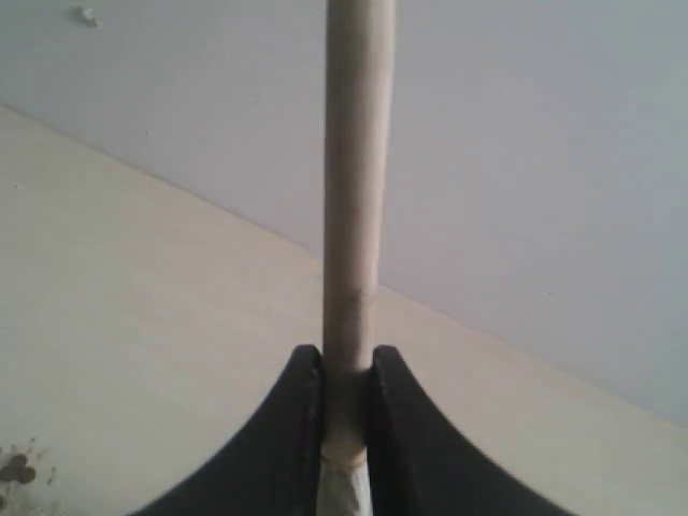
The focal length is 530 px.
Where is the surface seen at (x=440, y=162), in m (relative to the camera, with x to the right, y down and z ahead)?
(0.093, -0.071, 0.503)

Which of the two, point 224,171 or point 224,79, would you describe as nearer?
point 224,79

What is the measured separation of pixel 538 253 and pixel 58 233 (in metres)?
0.433

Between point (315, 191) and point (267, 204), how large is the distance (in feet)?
0.180

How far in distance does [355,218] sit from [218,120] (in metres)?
0.464

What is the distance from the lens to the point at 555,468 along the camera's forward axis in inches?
17.51

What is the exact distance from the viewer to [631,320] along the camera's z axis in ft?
1.828

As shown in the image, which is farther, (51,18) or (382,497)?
(51,18)

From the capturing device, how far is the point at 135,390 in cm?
32.3

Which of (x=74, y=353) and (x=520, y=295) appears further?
(x=520, y=295)

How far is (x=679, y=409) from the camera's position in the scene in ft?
1.979

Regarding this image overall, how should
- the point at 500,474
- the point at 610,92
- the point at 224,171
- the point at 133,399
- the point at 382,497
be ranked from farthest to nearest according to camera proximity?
the point at 224,171, the point at 610,92, the point at 133,399, the point at 382,497, the point at 500,474

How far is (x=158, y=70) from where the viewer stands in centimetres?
50.3

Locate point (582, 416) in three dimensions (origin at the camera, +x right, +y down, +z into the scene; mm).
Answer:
(238, 178, 533)

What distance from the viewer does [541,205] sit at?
1.670 feet

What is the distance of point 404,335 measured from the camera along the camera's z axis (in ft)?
1.673

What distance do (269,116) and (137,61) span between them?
0.133 meters

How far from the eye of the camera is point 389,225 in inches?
21.39

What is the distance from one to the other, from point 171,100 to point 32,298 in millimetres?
242

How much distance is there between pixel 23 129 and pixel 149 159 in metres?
0.118

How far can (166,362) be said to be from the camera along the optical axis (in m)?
0.353

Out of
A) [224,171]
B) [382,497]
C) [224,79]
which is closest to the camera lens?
[382,497]

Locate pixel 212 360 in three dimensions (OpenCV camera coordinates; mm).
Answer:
(-91, 86, 372)
